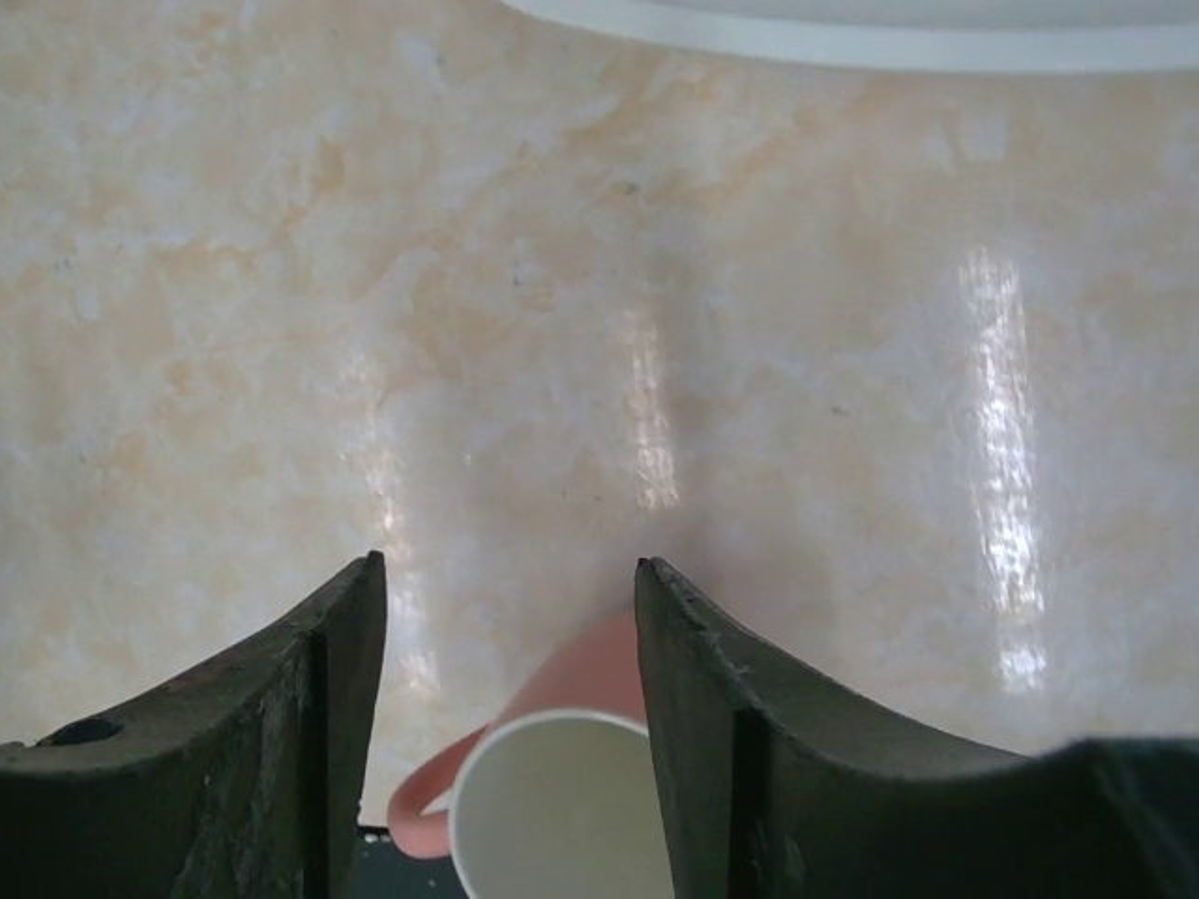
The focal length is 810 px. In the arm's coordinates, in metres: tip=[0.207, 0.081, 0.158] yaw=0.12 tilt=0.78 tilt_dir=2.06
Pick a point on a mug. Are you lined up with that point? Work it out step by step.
Mug: at (549, 828)
Going straight down, the gripper lands at: (655, 455)
Offset right in the image ~ -0.018 m
Offset up in the image ~ -0.108 m
Image right, in the arm's axes = (cos(yaw), sin(yaw)) = (cos(0.12), sin(0.12)) = (0.993, 0.120)
Image up, in the arm's axes = (-sin(yaw), cos(yaw)) = (-0.120, 0.993)
Move = offset right * image right + offset up * image up = -0.018 * (0.993, 0.120) + (-0.108) * (-0.120, 0.993) = (-0.005, -0.109) m
Goal = tip + move = (0.207, 0.081) + (-0.005, -0.109) = (0.202, -0.028) m
Length of the move = sqrt((-0.005)**2 + (-0.109)**2) = 0.109 m
Lined up (within 0.02 m)? 0.109 >= 0.02, so no
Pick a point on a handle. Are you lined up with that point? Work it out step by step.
Handle: at (416, 828)
Going straight down, the gripper lands at: (655, 455)
Offset right in the image ~ -0.052 m
Offset up in the image ~ -0.103 m
Image right, in the arm's axes = (cos(yaw), sin(yaw)) = (cos(0.12), sin(0.12)) = (0.993, 0.120)
Image up, in the arm's axes = (-sin(yaw), cos(yaw)) = (-0.120, 0.993)
Move = offset right * image right + offset up * image up = -0.052 * (0.993, 0.120) + (-0.103) * (-0.120, 0.993) = (-0.039, -0.109) m
Goal = tip + move = (0.207, 0.081) + (-0.039, -0.109) = (0.168, -0.028) m
Length of the move = sqrt((-0.039)**2 + (-0.109)**2) = 0.116 m
Lined up (within 0.02 m)? 0.116 >= 0.02, so no
